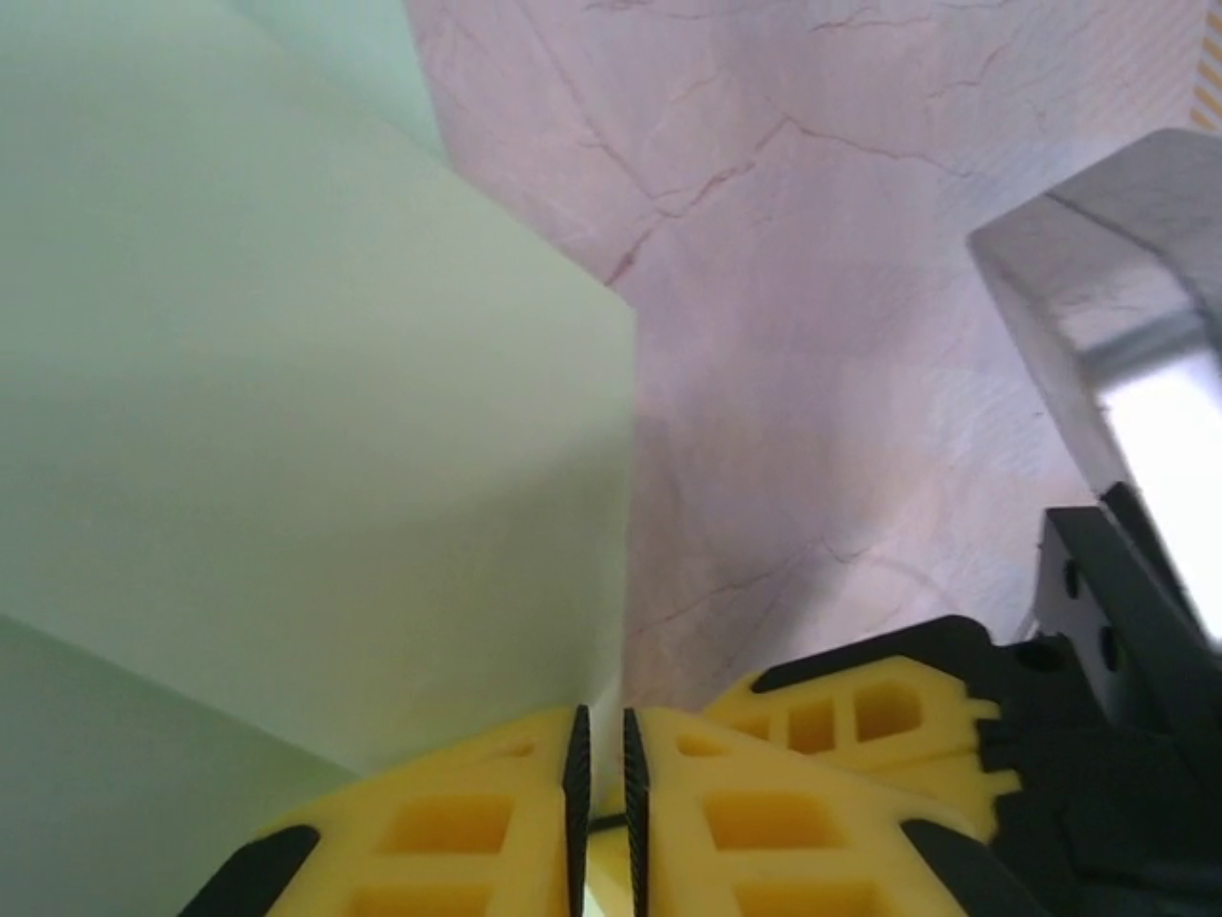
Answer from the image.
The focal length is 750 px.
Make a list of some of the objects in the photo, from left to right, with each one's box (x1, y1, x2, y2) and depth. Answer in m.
light green paper: [0, 0, 632, 772], 0.073 m
light green paper: [221, 0, 445, 159], 0.071 m

